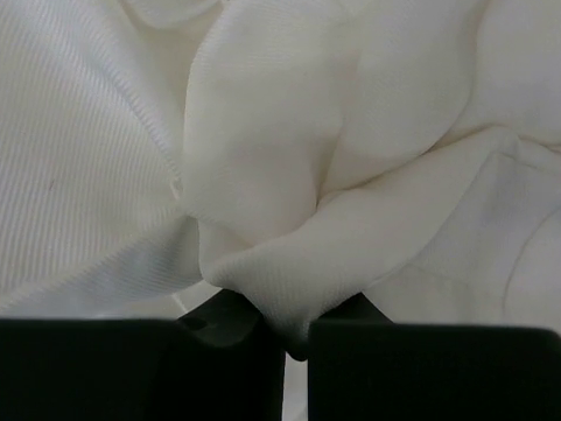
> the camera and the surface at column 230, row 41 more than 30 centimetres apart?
No
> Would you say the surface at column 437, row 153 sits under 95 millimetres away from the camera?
No
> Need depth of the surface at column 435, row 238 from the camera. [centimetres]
14.9
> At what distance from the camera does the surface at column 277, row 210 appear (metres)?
0.126
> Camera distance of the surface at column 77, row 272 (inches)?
4.8
